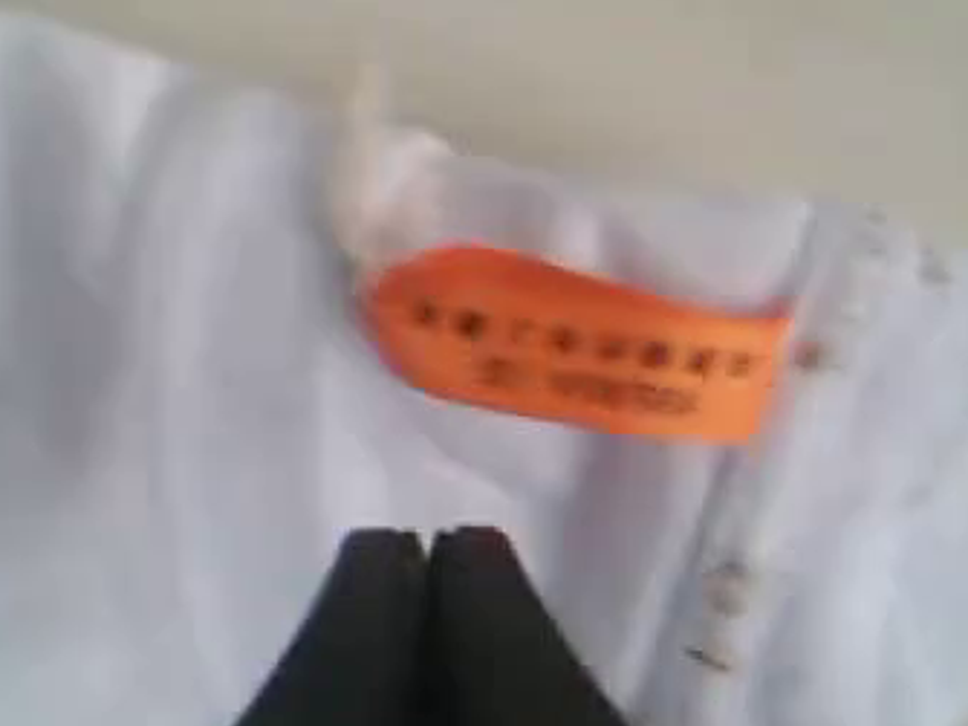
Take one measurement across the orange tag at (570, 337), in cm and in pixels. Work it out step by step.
True size ≈ 1.9 cm
Edges: (552, 416), (585, 275)
Size in the image = √((585 − 552)² + (416 − 275)²) = 145 px
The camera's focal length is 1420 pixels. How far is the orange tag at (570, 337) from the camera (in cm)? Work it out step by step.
Depth = focal length × true size ÷ size in the image = 1420 × 1.9 ÷ 145 = 18.6 cm
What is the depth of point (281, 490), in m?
0.199
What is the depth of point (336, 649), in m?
0.093
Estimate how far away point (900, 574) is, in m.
0.198
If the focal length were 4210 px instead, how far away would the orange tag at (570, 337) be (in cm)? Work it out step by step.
Depth = focal length × true size ÷ size in the image = 4210 × 1.9 ÷ 145 = 55.2 cm
